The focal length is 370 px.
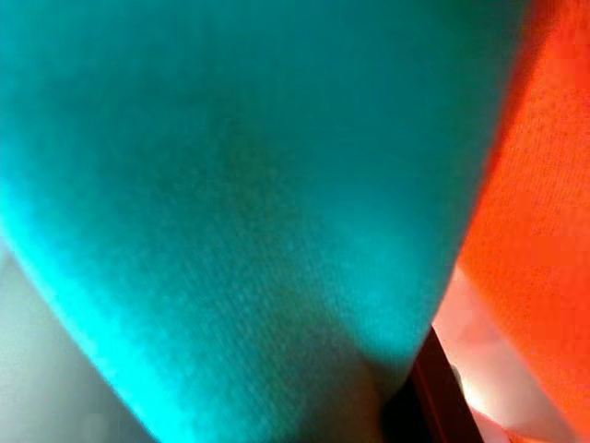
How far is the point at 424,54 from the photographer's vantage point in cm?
6.5

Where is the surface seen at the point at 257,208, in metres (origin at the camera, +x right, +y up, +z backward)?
(-0.005, 0.002, -0.055)

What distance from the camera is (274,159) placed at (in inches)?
2.19

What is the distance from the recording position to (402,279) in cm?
6.3

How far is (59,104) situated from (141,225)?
0.02 meters

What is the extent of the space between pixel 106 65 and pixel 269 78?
0.02 m

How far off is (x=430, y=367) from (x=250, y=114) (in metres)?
0.05

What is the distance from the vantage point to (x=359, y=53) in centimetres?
6.0

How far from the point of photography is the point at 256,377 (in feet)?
0.18

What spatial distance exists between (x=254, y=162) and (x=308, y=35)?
0.02m

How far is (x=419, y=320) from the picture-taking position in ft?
0.21

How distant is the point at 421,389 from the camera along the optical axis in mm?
62

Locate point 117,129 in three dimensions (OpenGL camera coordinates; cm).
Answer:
(-2.2, 1.2, -4.7)

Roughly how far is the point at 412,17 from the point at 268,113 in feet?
0.10

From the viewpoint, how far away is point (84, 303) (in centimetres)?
5.0

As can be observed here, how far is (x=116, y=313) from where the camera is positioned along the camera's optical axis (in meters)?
0.05

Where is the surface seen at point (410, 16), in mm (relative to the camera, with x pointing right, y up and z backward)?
(21, 35, -62)

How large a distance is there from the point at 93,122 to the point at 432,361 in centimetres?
6.6
